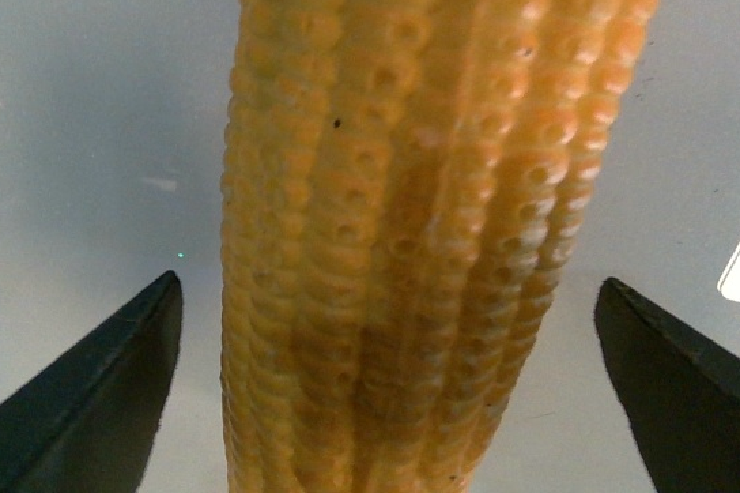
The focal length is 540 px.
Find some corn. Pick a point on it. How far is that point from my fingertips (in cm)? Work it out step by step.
Where the fingertips would meet: at (387, 294), depth ≈ 10.0 cm
Corn: at (385, 181), depth ≈ 5.9 cm
Ahead = object depth - fingertip depth = 5.9 - 10.0 = -4.1 cm
Right of the fingertips ≈ -0.3 cm
Down from the fingertips ≈ -2.2 cm
Total distance = √(ahead² + right² + down²) = √((-4.1)² + (-0.3)² + (-2.2)²) = 4.7 cm
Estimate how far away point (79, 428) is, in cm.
6.7
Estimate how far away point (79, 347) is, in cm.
7.7
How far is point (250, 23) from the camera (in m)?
0.063
